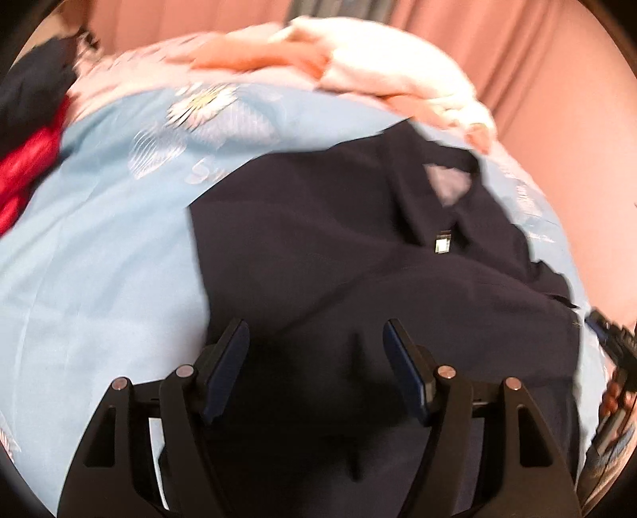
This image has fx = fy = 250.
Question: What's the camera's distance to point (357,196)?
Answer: Approximately 8.1 inches.

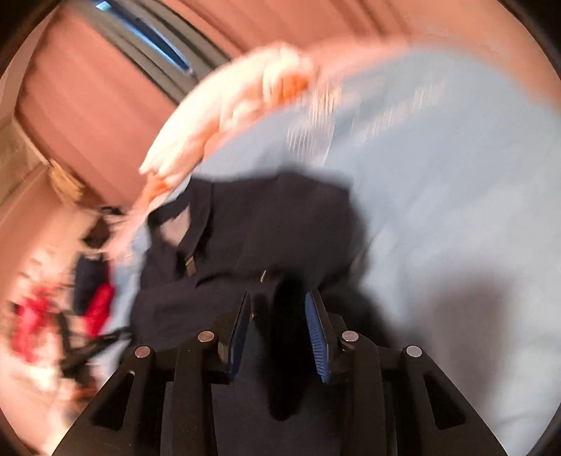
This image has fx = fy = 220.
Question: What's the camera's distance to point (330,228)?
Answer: Approximately 7.0 inches.

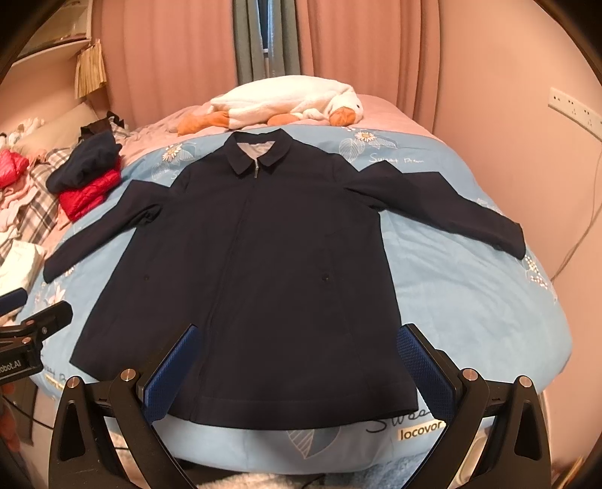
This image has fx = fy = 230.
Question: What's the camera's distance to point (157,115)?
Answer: Approximately 42.9 inches.

